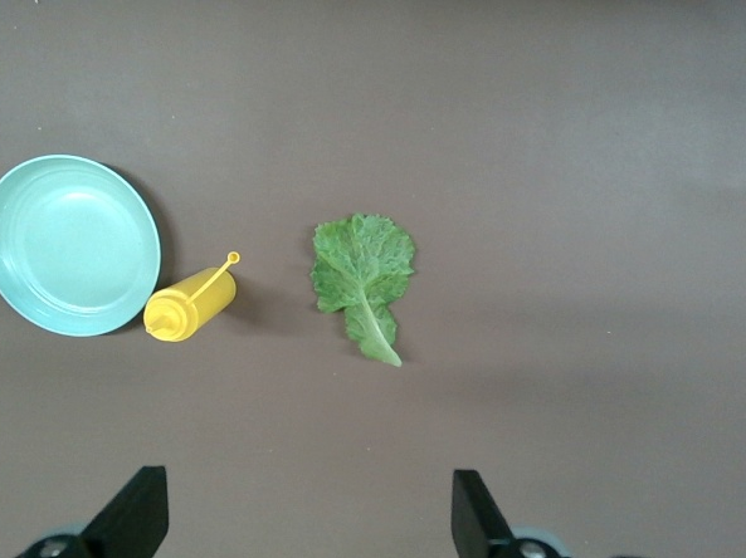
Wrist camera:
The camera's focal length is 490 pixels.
Operator: When the wrist drifts right in the image from above the green lettuce leaf, is it going away from or toward the yellow squeeze bottle at pixel 191,304?
A) toward
B) away from
Robot: B
Operator: If the gripper needs to retreat from the yellow squeeze bottle at pixel 191,304, does it go left or right from the camera's viewpoint?
A) left
B) right
Robot: B
